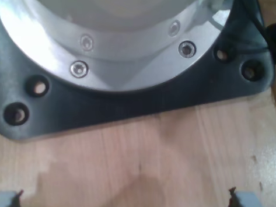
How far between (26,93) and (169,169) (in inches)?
3.22

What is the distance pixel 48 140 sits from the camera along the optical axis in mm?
180

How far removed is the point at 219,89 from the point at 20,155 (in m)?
0.106

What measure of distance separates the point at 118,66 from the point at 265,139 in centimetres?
8.6

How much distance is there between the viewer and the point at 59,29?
0.540 ft

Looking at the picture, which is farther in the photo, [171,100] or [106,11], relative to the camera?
[171,100]

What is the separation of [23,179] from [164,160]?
7.1 centimetres

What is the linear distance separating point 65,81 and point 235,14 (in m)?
0.096

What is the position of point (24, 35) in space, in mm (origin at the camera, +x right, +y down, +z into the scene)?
(-54, -32, 170)

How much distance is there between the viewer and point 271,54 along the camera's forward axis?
7.45 inches

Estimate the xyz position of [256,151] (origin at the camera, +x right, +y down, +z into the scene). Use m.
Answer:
(0.061, 0.025, 0.186)

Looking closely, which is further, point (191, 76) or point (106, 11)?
point (191, 76)

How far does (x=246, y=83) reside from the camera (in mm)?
186

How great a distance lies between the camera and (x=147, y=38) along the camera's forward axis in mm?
163

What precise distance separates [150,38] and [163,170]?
0.219 ft

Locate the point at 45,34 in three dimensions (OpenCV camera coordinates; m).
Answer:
(-0.044, -0.033, 0.171)

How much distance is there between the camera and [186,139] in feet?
0.605

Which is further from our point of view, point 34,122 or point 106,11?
point 34,122

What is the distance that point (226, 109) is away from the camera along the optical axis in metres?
0.188

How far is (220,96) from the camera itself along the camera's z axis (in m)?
0.184

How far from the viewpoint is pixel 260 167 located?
0.607ft
